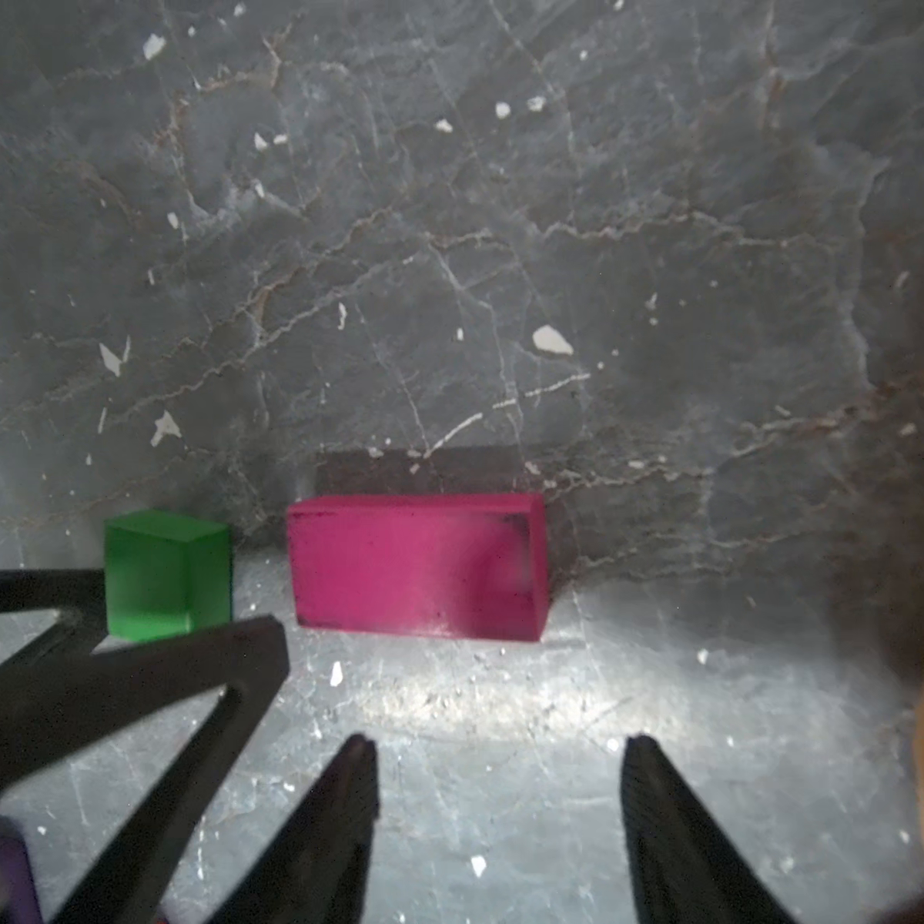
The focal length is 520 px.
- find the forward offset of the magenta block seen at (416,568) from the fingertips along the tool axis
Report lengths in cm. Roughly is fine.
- Something like 3 cm.
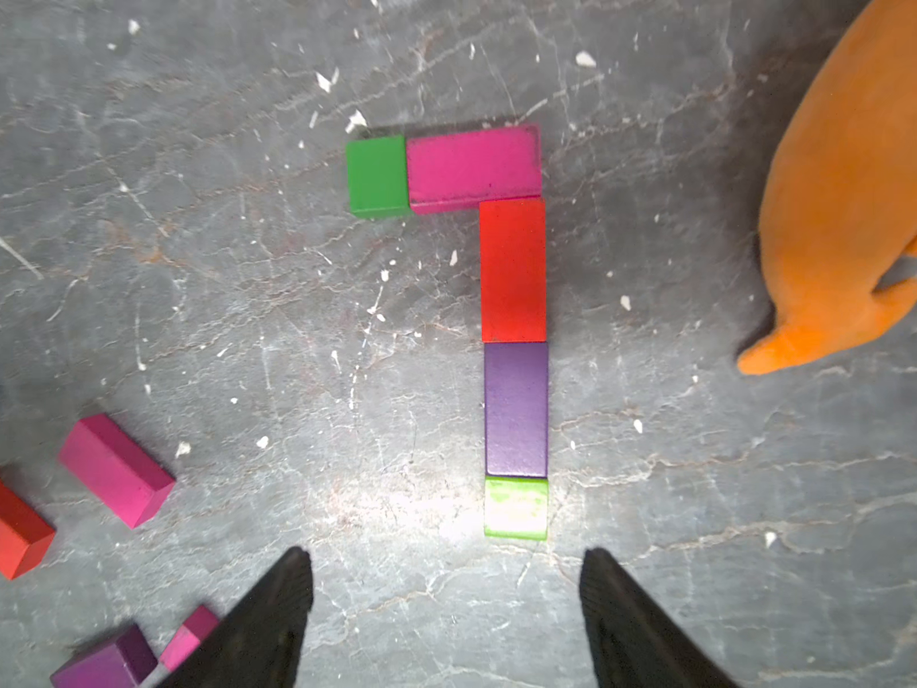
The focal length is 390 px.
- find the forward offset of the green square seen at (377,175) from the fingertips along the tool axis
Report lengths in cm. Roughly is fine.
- Something like 13 cm.
